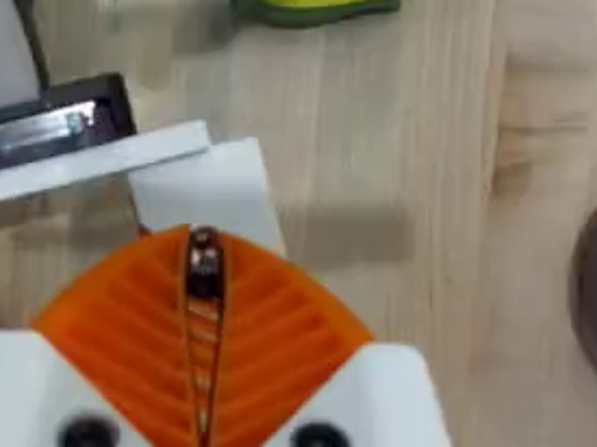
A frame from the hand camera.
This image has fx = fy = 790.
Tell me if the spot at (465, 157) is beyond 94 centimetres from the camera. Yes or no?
no
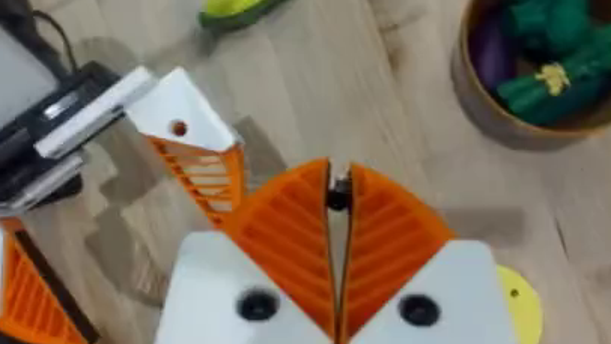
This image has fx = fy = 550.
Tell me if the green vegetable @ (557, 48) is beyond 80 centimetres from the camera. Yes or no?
no
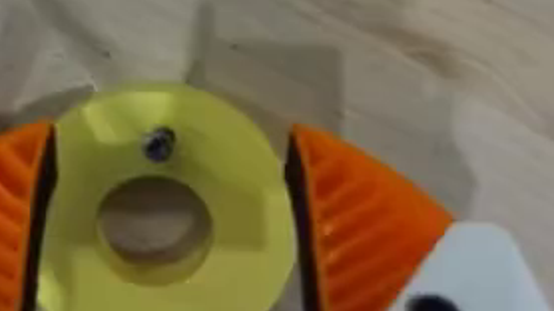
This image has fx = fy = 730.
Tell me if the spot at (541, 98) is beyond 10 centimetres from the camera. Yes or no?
yes
